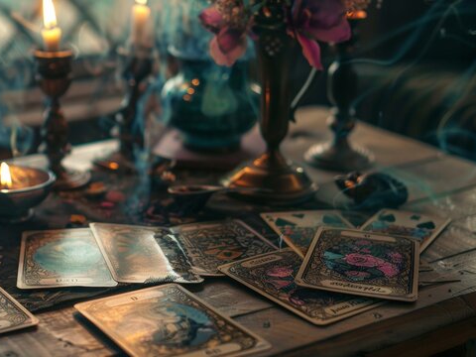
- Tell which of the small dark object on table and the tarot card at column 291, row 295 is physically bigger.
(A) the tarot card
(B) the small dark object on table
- (A) the tarot card
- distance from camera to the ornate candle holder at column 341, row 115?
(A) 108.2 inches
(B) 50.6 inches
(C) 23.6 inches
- (B) 50.6 inches
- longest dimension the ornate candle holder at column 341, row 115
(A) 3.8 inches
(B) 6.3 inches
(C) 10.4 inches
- (B) 6.3 inches
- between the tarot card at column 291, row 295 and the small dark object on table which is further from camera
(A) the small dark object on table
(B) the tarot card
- (A) the small dark object on table
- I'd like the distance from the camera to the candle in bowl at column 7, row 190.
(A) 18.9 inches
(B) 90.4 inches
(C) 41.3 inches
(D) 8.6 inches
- (C) 41.3 inches
